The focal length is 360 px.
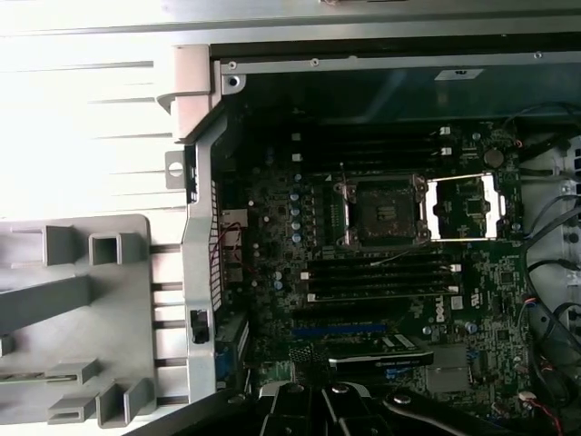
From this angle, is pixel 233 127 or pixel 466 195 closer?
pixel 233 127

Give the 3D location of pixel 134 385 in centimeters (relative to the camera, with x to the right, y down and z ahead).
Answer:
(-15.0, 16.0, 34.9)

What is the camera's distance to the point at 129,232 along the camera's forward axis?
377mm

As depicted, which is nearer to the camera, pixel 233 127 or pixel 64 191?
pixel 233 127

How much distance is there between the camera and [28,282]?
0.37 m

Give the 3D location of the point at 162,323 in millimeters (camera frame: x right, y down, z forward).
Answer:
(-133, 107, 376)

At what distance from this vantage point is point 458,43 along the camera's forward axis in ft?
0.71

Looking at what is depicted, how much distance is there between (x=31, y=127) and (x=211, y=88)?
282 mm

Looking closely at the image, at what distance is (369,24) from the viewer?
1.283 feet

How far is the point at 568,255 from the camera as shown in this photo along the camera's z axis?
377 millimetres

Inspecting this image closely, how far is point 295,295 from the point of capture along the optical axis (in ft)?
1.18

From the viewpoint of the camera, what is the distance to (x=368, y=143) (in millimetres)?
365

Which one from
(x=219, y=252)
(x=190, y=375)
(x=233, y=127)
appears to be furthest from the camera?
(x=219, y=252)

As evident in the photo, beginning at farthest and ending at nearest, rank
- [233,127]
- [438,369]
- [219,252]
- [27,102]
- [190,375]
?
[27,102] > [438,369] > [219,252] > [233,127] > [190,375]

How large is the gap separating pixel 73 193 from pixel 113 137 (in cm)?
7.3

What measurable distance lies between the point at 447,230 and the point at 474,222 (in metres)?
0.03

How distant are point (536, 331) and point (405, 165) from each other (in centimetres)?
22.2

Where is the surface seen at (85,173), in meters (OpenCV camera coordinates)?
(-0.215, -0.052, 0.379)

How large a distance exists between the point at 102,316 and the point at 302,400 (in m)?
0.34

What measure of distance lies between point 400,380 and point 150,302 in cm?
26.8

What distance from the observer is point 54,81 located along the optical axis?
382 mm

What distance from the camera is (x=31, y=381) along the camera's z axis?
350 millimetres

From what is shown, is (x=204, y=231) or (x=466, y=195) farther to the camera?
(x=466, y=195)
